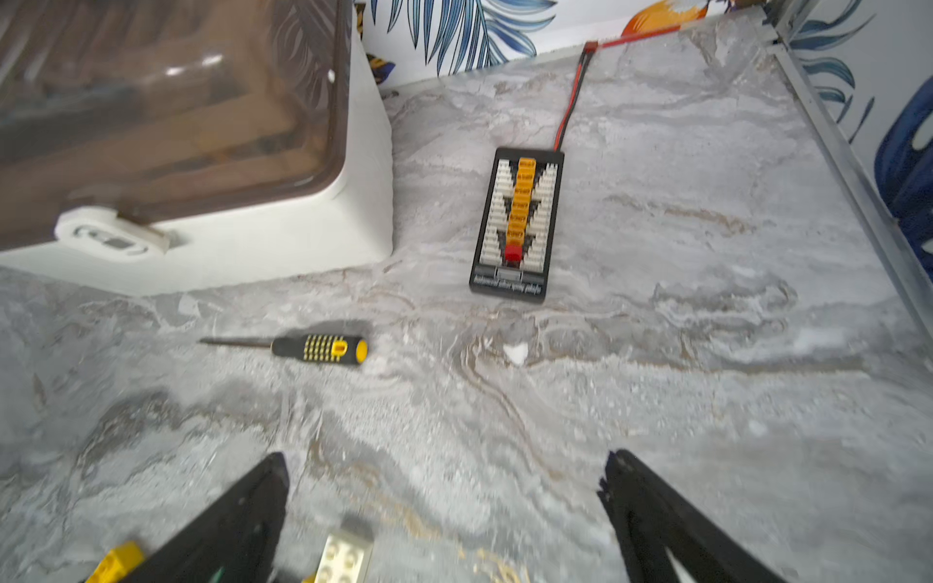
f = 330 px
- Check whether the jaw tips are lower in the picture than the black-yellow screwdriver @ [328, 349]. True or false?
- true
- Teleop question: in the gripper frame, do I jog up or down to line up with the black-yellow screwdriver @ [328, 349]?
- down
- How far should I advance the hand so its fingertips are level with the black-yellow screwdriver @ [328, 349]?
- about 6.7 inches
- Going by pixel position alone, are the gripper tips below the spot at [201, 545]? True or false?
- false
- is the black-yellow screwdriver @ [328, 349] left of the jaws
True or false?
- true
